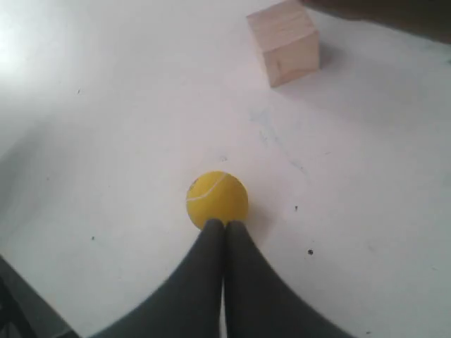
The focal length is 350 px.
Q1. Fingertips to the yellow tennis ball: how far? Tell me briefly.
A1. The gap is 182 mm.

